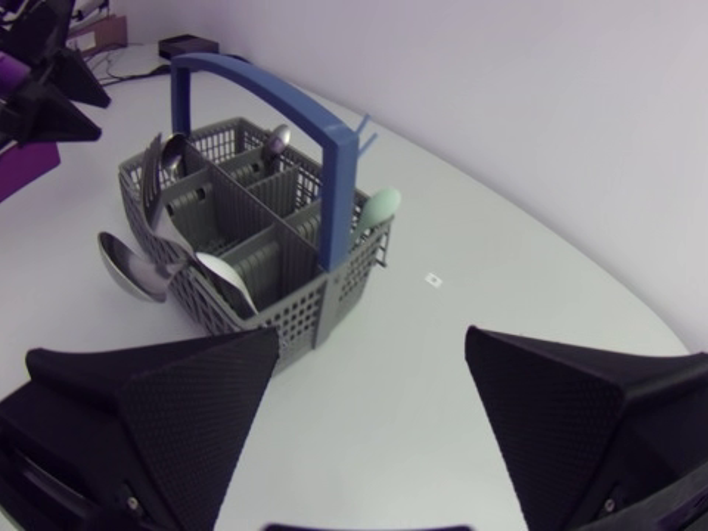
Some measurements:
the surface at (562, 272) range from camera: 0.436 m
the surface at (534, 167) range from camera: 0.486 m
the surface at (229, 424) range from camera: 0.075 m
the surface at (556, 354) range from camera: 0.060 m
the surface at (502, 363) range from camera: 0.080 m
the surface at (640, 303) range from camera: 0.423 m
